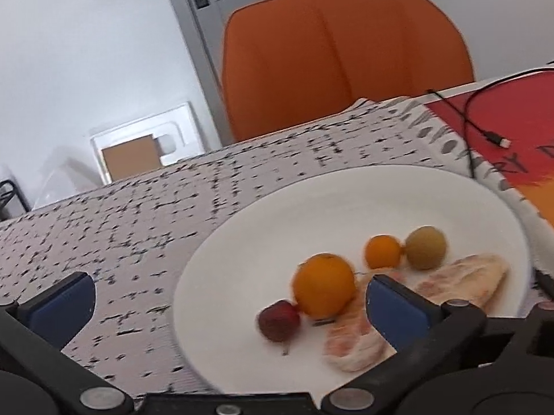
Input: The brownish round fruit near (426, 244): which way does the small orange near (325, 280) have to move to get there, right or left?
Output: right
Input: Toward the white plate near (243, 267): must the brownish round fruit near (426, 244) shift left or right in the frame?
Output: left
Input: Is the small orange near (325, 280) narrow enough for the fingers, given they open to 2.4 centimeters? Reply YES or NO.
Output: NO
